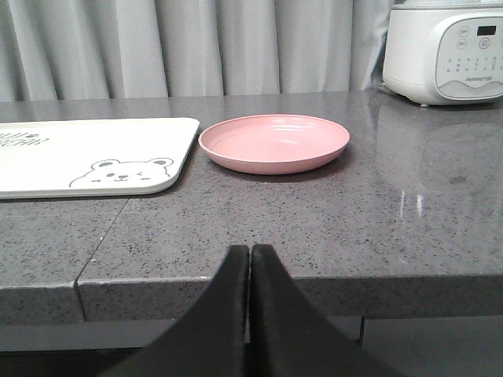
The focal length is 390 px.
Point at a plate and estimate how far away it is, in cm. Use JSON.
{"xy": [271, 144], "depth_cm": 54.8}
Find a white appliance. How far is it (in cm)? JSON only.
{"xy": [444, 45], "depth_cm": 63.9}
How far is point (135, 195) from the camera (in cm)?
43.3
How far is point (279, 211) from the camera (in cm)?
38.8
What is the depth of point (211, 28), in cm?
83.0
